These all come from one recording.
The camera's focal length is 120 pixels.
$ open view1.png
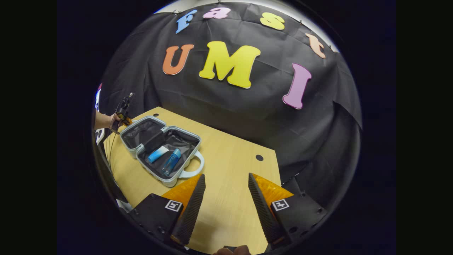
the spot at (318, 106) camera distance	20.5 inches
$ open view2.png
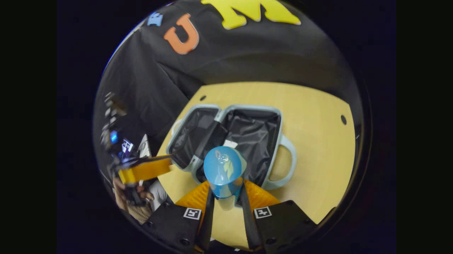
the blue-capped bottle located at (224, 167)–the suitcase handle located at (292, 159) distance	11.4 inches
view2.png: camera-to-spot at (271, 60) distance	14.9 inches
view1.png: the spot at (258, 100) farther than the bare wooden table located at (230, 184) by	8.1 inches
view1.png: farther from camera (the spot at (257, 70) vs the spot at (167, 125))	the spot at (167, 125)
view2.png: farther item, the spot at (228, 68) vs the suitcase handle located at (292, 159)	the spot at (228, 68)
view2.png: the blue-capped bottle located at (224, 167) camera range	3.2 inches
